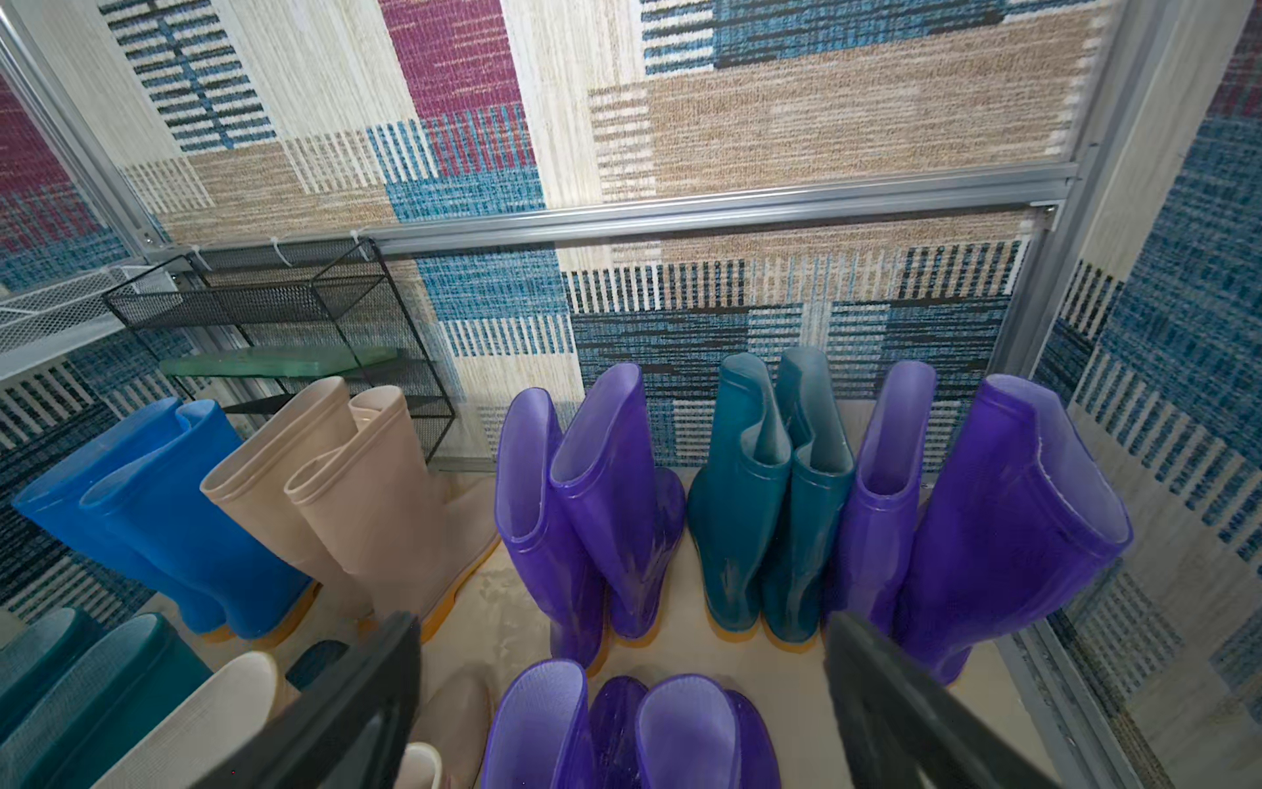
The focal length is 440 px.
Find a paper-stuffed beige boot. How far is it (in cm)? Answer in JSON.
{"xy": [409, 544], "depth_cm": 49.9}
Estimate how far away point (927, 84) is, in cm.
43.1
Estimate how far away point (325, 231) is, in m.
0.62
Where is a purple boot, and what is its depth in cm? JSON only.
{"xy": [1027, 524], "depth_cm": 30.5}
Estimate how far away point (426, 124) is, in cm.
52.9
